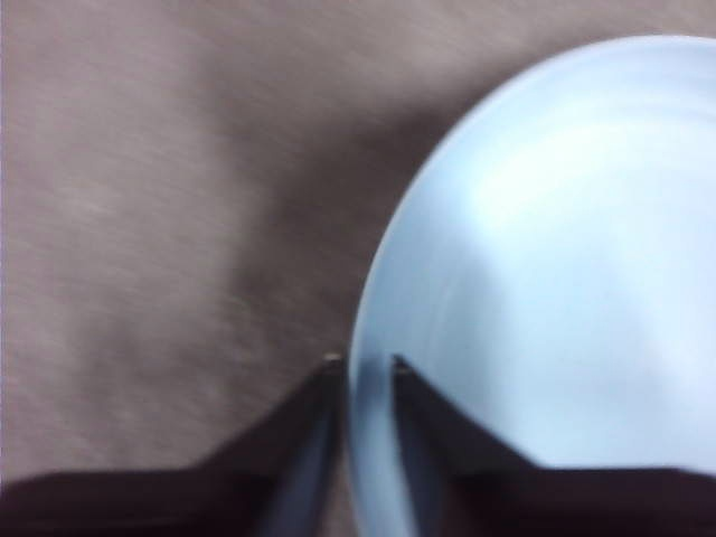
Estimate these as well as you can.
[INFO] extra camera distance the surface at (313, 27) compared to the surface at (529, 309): 31 millimetres.
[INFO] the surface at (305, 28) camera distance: 199 millimetres.
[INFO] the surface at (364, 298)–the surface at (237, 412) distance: 63 millimetres.
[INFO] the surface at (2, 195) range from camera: 190 millimetres.
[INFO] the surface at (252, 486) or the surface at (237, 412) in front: The surface at (252, 486).
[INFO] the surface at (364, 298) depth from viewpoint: 148 millimetres.
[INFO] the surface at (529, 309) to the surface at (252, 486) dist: 126 millimetres.
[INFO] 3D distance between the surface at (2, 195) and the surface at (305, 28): 130 millimetres.
